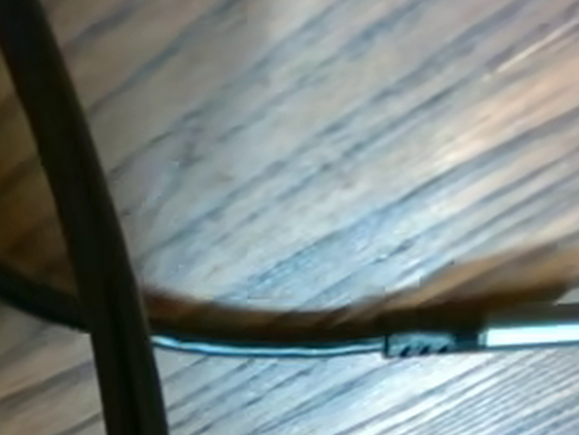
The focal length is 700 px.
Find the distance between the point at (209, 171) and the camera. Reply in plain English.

The point at (209, 171) appears at a camera distance of 102mm.

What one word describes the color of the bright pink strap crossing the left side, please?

Black

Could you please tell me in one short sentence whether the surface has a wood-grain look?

Yes, the surface has a wood-grain look.

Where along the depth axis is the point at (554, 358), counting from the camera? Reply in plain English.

The range from the camera to the point at (554, 358) is 138mm.

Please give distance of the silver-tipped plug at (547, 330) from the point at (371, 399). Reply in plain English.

The direct distance between the silver-tipped plug at (547, 330) and the point at (371, 399) works out to 33mm.

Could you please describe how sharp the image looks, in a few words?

Quite blurry and soft.

